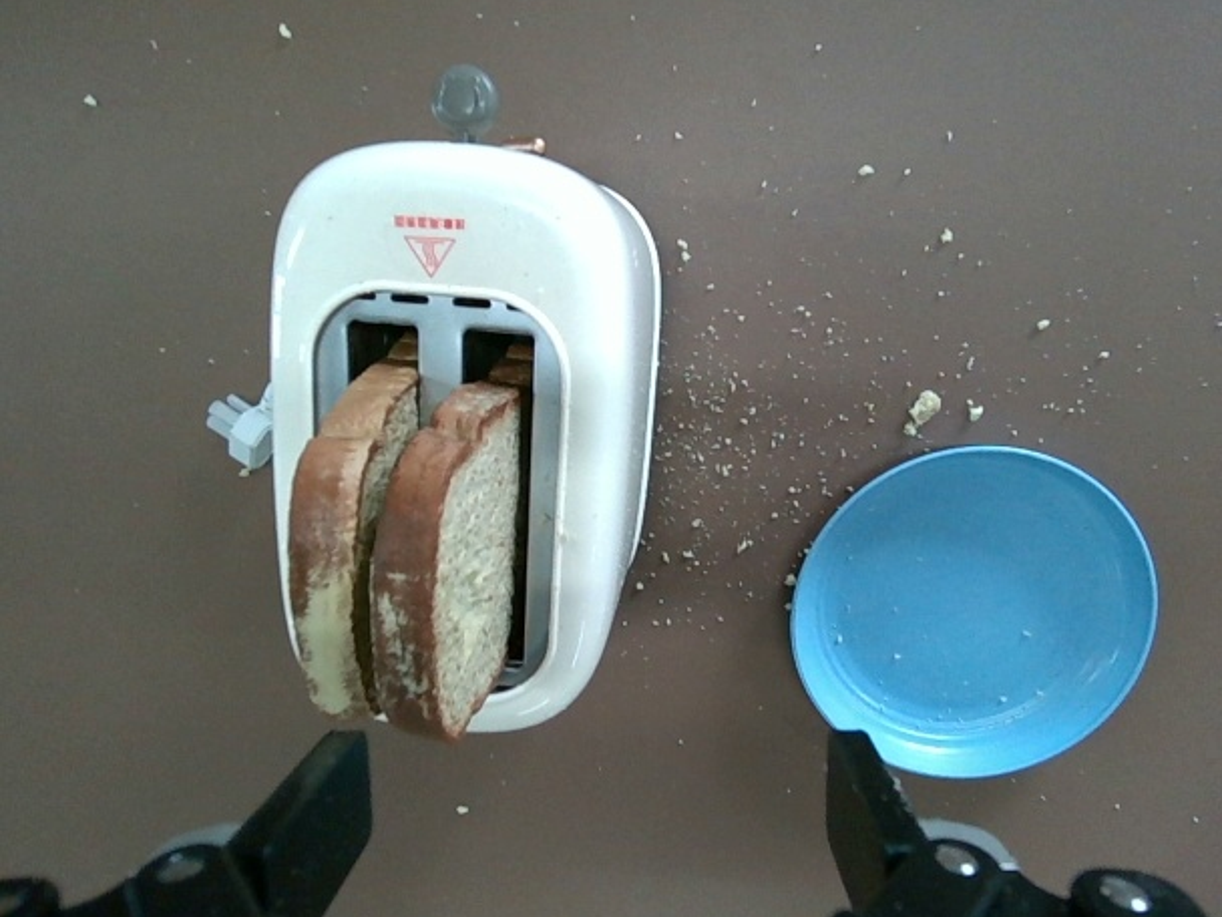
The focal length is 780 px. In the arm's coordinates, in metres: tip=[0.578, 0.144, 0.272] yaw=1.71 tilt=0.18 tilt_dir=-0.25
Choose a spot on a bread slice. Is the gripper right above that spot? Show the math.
Bread slice: at (445, 543)
Where the gripper would land: (666, 434)
Offset right in the image ≈ -0.053 m
Offset up in the image ≈ 0.021 m (measured in the arm's xy plane; from this camera angle, the point appears below the landing spot)
Image right, in the arm's axes = (cos(yaw), sin(yaw)) = (cos(1.71), sin(1.71)) = (-0.139, 0.990)
Image up, in the arm's axes = (-sin(yaw), cos(yaw)) = (-0.990, -0.139)
Move = offset right × image right + offset up × image up = -0.053 × (-0.139, 0.990) + 0.021 × (-0.990, -0.139) = (-0.013, -0.055) m
Target = tip + move = (0.578, 0.144) + (-0.013, -0.055) = (0.565, 0.089) m
Length of the move = √((-0.013)² + (-0.055)²) = 0.057 m
Lined up (within 0.02 m)? 0.057 ≥ 0.02, so no
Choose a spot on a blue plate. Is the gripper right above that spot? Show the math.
Blue plate: at (975, 614)
Where the gripper would land: (666, 434)
Offset right in the image ≈ 0.177 m
Offset up in the image ≈ -0.105 m
Image right, in the arm's axes = (cos(yaw), sin(yaw)) = (cos(1.71), sin(1.71)) = (-0.139, 0.990)
Image up, in the arm's axes = (-sin(yaw), cos(yaw)) = (-0.990, -0.139)
Move = offset right × image right + offset up × image up = 0.177 × (-0.139, 0.990) + (-0.105) × (-0.990, -0.139) = (0.079, 0.190) m
Target = tip + move = (0.578, 0.144) + (0.079, 0.190) = (0.657, 0.334) m
Length of the move = √(0.079² + 0.190²) = 0.206 m
Lined up (within 0.02 m)? 0.206 ≥ 0.02, so no
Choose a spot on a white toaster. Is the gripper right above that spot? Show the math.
White toaster: at (471, 244)
Where the gripper would land: (666, 434)
Offset right in the image ≈ -0.056 m
Offset up in the image ≈ 0.104 m
Image right, in the arm's axes = (cos(yaw), sin(yaw)) = (cos(1.71), sin(1.71)) = (-0.139, 0.990)
Image up, in the arm's axes = (-sin(yaw), cos(yaw)) = (-0.990, -0.139)
Move = offset right × image right + offset up × image up = -0.056 × (-0.139, 0.990) + 0.104 × (-0.990, -0.139) = (-0.095, -0.070) m
Target = tip + move = (0.578, 0.144) + (-0.095, -0.070) = (0.483, 0.074) m
Length of the move = √((-0.095)² + (-0.070)²) = 0.118 m
Lined up (within 0.02 m)? 0.118 ≥ 0.02, so no
